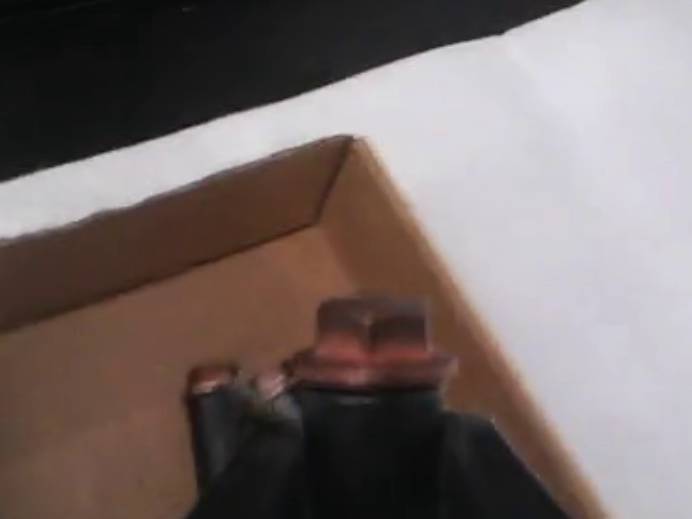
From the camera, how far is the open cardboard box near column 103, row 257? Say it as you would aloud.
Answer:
twenty-seven centimetres
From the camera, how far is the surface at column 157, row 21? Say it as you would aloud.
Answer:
thirty-five centimetres
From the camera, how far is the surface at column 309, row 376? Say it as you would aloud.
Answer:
eleven centimetres
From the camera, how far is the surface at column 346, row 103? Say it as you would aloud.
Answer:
thirty-five centimetres
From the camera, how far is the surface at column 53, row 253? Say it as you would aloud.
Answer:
twenty-six centimetres
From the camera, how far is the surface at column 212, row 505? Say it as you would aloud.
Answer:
nine centimetres
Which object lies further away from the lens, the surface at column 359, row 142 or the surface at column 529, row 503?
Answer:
the surface at column 359, row 142
